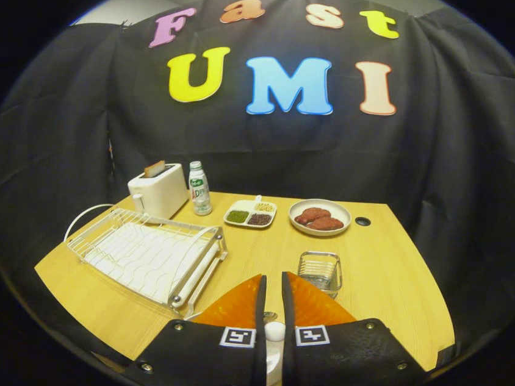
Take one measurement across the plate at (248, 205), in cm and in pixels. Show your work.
Real size ≈ 16.7 cm
Edges: (229, 207), (275, 214)
Apparent size = sqrt((275 - 229)^2 + (214 - 207)^2) = 47 px
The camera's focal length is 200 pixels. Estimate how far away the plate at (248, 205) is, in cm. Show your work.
Depth = focal length * real size / apparent size = 200 * 16.7 / 47 = 71.1 cm
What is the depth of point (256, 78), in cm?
69.0
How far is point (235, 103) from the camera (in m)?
0.741
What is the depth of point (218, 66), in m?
0.664
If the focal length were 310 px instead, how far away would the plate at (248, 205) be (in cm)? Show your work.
Depth = focal length * real size / apparent size = 310 * 16.7 / 47 = 110.1 cm
